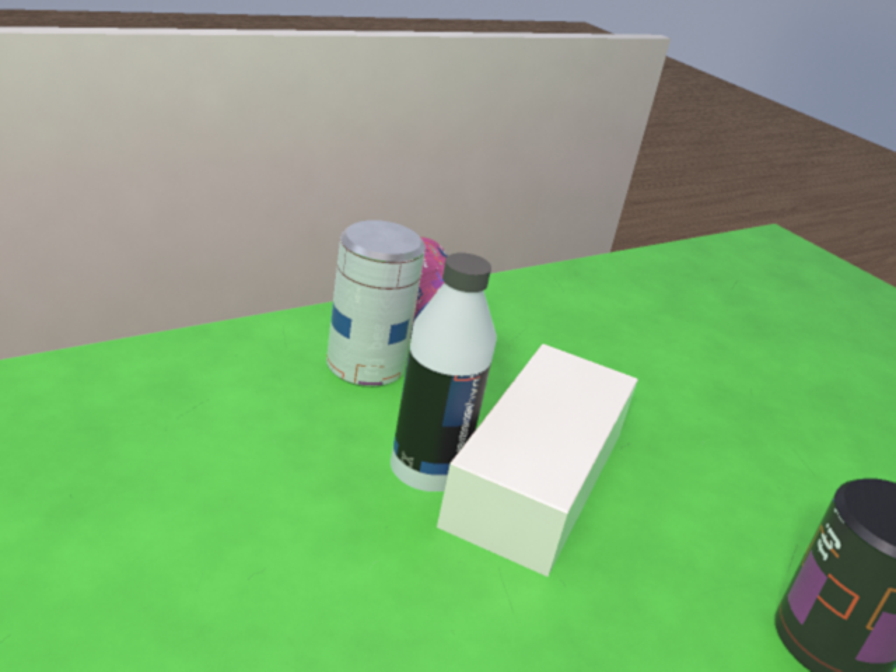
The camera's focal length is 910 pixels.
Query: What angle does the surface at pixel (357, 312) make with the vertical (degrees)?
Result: 0 degrees
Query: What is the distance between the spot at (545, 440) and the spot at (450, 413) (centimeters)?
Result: 6.9 cm
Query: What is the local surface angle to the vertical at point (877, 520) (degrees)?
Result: 90 degrees
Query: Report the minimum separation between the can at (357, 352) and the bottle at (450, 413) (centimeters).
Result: 7.0 cm
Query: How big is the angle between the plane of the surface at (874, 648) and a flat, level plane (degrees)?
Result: 90 degrees
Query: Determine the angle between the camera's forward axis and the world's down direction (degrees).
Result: 59 degrees
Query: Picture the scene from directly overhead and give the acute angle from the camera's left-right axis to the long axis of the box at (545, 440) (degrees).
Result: 66 degrees
